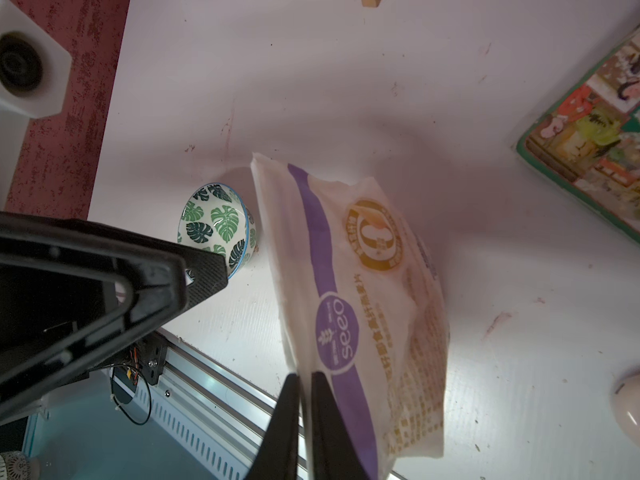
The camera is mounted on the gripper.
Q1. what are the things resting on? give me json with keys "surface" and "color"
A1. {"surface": "table", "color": "white"}

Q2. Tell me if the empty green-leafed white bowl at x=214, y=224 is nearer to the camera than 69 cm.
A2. Yes.

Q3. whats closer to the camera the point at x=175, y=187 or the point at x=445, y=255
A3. The point at x=445, y=255.

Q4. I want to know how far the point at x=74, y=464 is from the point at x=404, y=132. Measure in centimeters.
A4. 81.0 cm.

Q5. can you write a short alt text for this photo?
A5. a robot gripper reaches over a white table at a crumpled plastic bag with a purple stripe.

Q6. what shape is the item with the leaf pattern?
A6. round

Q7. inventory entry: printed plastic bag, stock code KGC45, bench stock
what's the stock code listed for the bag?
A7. the stock code listed for the bag is KGC45.

